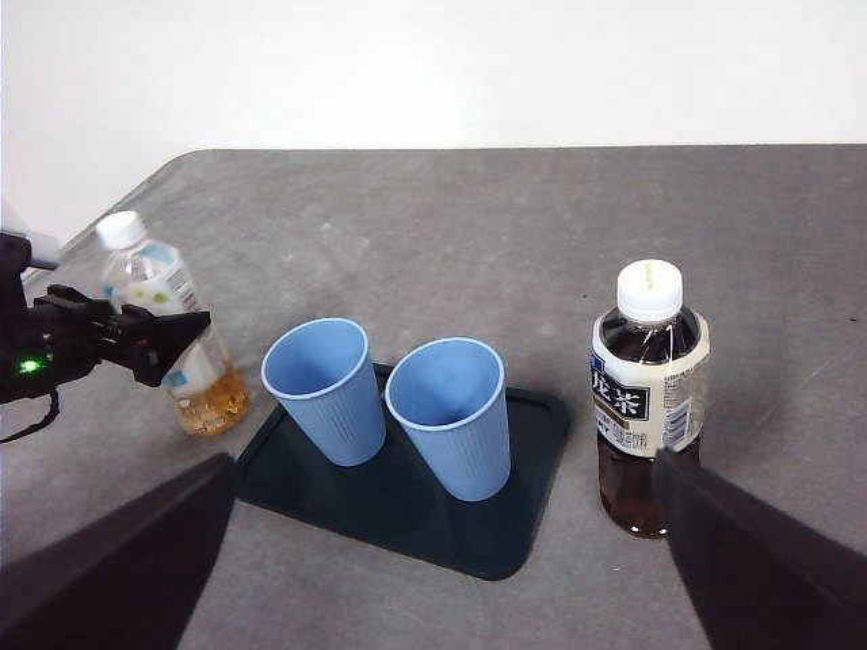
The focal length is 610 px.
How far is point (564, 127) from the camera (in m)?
0.794
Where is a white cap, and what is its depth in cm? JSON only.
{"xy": [648, 283], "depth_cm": 30.0}
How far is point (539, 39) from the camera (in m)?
0.729
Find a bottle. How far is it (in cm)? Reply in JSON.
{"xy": [652, 341], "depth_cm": 30.6}
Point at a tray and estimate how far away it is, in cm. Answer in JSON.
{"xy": [386, 501], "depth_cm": 47.8}
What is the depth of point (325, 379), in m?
0.507
